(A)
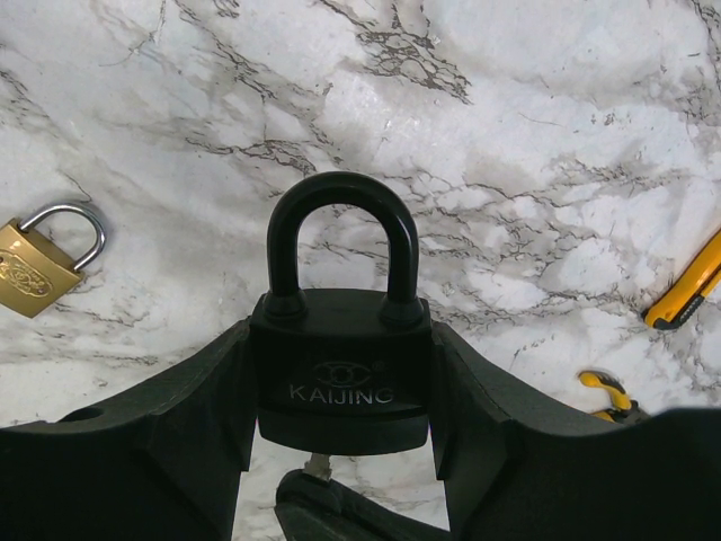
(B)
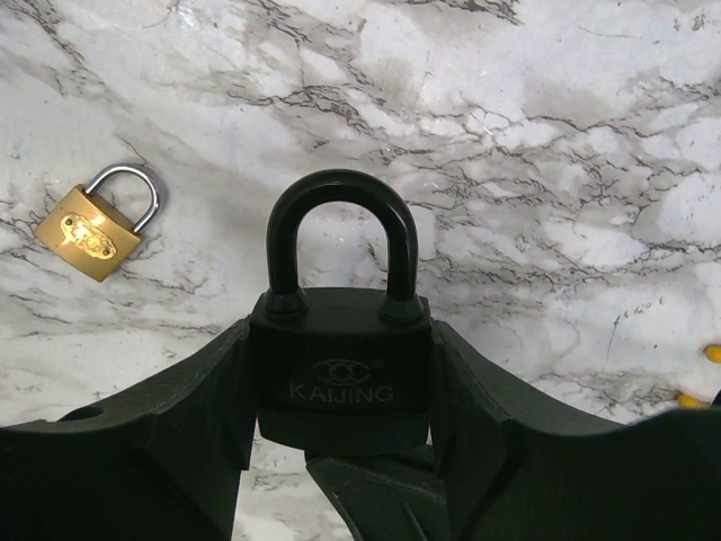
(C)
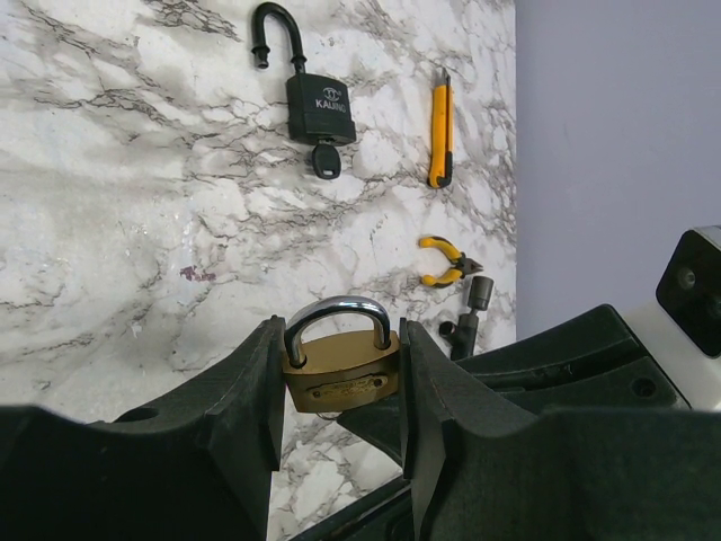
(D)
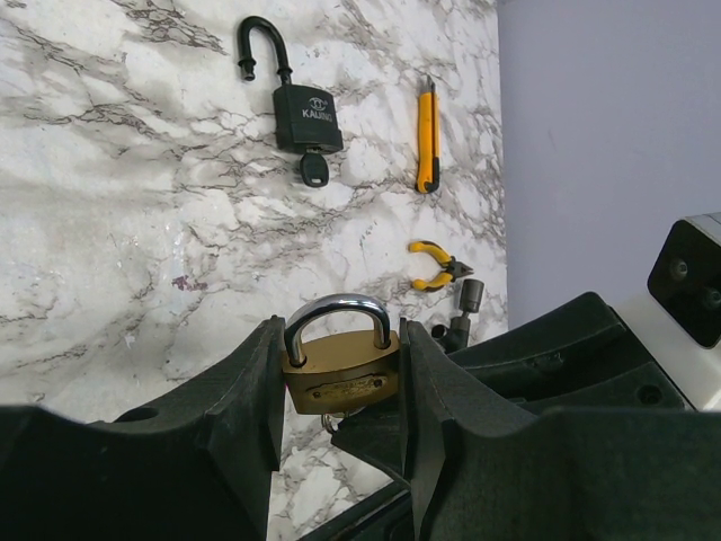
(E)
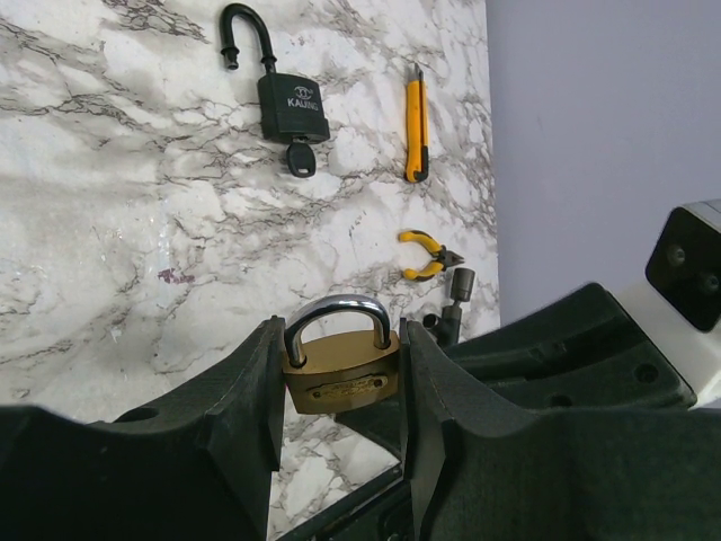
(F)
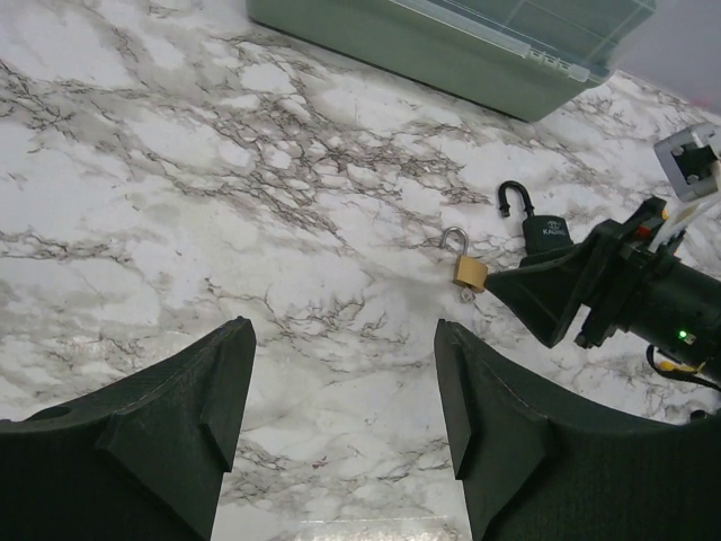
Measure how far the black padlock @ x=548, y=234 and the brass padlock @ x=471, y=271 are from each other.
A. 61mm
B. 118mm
B.
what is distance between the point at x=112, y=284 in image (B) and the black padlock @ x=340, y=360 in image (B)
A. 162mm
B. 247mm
A.
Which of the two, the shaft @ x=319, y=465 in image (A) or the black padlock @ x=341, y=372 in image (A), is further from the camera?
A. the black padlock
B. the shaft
B.
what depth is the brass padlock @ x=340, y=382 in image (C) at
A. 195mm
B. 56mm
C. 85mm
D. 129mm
D.
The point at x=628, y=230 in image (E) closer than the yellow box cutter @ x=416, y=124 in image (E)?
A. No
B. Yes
A.
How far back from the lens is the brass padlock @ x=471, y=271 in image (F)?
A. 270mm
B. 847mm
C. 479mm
C.
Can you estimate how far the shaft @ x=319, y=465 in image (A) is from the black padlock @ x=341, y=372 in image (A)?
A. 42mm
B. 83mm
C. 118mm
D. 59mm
D.
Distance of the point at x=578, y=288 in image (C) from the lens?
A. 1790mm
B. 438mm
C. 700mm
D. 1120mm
C.
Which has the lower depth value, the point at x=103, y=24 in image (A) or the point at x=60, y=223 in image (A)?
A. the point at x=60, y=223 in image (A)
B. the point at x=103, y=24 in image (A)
B.
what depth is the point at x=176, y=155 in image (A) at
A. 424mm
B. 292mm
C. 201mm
C.
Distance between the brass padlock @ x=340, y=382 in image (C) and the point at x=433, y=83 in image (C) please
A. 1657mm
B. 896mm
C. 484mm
C.
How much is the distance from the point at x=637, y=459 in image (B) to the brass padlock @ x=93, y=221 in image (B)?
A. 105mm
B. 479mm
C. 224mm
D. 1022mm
C.
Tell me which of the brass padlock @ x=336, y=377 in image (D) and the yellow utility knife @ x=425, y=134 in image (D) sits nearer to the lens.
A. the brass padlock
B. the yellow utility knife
A.
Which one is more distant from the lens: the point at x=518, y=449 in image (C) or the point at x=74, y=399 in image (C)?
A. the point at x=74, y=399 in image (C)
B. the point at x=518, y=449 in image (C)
A.
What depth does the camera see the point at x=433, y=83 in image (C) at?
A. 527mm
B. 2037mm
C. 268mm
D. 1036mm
A.
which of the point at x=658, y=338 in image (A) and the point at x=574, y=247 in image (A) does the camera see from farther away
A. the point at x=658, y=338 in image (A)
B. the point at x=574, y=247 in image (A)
A.
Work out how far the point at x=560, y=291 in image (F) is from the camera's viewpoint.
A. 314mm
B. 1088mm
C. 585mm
A.
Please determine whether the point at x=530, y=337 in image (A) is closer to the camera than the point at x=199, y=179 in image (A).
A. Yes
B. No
B.
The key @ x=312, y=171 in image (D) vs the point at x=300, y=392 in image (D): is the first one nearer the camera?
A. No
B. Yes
A.
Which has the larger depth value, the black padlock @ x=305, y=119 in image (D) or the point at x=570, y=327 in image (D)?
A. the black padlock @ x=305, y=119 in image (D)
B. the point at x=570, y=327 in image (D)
A.
